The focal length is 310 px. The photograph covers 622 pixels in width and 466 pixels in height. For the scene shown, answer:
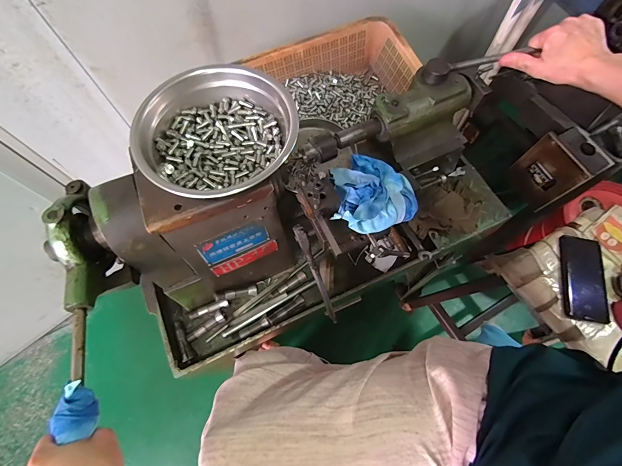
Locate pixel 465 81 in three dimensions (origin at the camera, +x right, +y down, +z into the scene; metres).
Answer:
(0.235, -0.230, 0.474)

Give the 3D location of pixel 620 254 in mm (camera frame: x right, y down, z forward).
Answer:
(603, 43, 608)

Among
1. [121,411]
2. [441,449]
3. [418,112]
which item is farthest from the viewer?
[121,411]

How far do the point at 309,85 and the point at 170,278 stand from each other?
0.503 metres

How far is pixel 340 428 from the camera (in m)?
0.322

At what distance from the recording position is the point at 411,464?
0.323 m

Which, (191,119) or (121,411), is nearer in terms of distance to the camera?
(191,119)

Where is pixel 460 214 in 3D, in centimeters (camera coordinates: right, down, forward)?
(27.4, -3.4, 57.1)

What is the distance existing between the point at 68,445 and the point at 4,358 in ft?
4.172

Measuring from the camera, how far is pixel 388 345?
1.200m

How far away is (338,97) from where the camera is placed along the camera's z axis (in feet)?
2.293

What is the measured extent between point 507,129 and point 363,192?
67.9 cm

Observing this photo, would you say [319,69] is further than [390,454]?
Yes

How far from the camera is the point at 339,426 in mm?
322

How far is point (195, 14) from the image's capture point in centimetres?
62.8

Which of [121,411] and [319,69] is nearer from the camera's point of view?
[319,69]

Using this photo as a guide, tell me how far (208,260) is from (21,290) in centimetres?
105.2

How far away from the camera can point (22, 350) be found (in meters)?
1.196

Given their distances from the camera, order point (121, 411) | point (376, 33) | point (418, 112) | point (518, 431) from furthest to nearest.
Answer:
point (121, 411) > point (376, 33) > point (418, 112) > point (518, 431)

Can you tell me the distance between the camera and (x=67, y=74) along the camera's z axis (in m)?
0.609

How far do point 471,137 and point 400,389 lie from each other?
81.5cm

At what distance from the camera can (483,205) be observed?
0.629 m

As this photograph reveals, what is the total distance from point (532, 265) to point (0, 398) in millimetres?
1748
